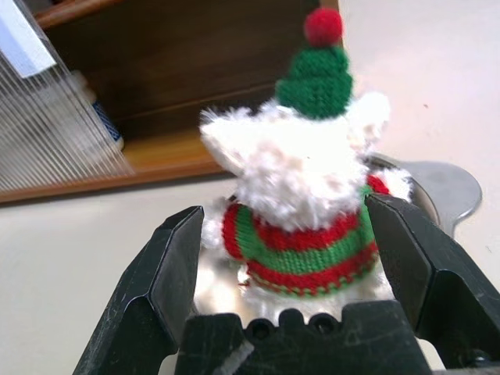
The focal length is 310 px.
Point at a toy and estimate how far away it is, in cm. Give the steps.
Location: (295, 224)
Edge pixels: (304, 50), (307, 308)
Span in pixels = √((307 − 304)² + (308 − 50)²) = 258 px
Physical span ≈ 10.4 cm
Depth = focal length × physical span ÷ span in pixels = 310 × 10.4 ÷ 258 = 12.5 cm
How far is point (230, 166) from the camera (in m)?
0.12
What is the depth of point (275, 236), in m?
0.13
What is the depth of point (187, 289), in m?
0.09
